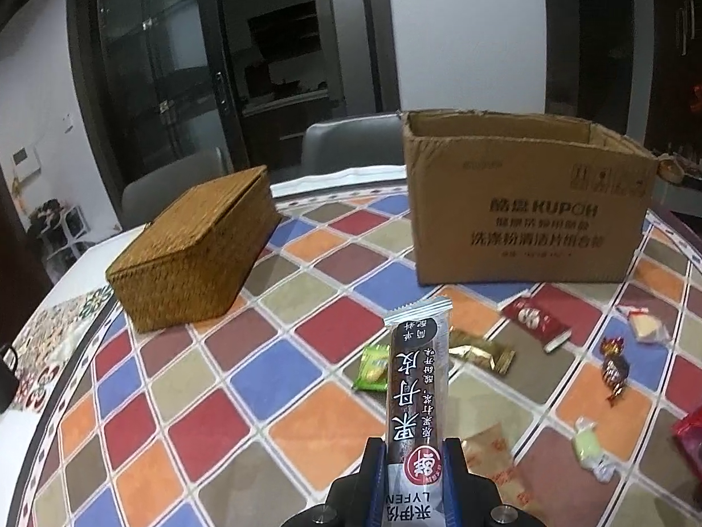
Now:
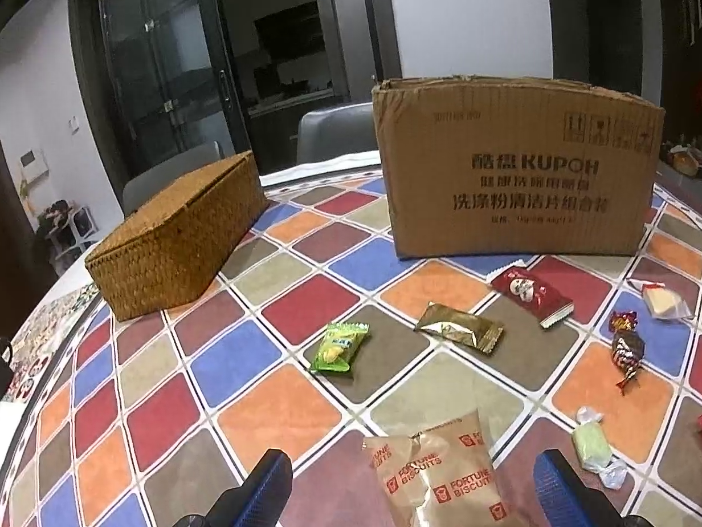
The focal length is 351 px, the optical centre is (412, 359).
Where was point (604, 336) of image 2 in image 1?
[596, 357]
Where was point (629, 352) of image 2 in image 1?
[616, 372]
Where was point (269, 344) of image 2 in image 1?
[307, 362]
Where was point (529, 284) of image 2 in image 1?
[535, 313]
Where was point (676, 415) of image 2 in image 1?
[653, 423]
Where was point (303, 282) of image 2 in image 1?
[331, 303]
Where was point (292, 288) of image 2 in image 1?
[321, 309]
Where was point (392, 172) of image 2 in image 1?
[420, 210]
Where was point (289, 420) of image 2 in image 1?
[339, 432]
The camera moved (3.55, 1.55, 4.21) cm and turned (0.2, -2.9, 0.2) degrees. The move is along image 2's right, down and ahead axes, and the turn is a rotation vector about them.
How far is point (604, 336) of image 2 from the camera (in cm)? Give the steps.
In image 1: (596, 357)
Lens distortion: too large to triangulate
Estimated depth ~ 22.0 cm
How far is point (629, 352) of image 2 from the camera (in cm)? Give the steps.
In image 1: (616, 372)
Lens distortion: too large to triangulate
Estimated depth ~ 18.8 cm
